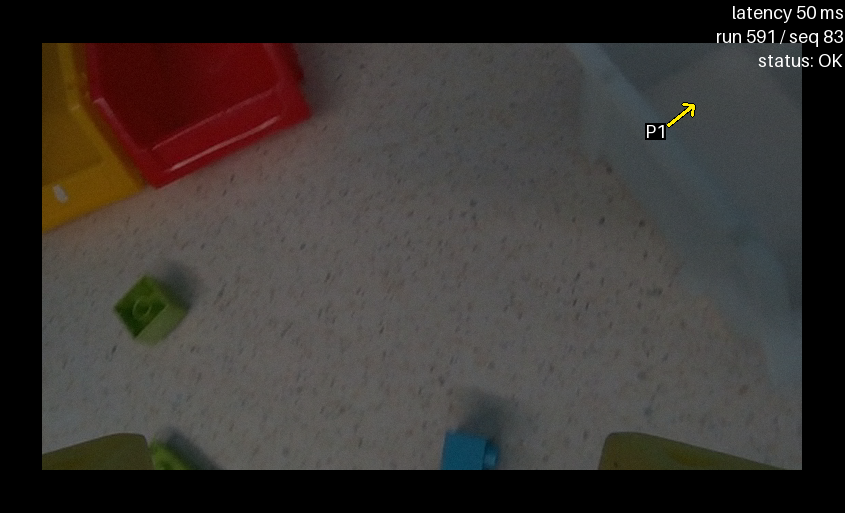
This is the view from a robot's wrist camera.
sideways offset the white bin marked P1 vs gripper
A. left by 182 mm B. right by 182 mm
B
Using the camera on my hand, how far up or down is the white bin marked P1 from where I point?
Up by 18 mm
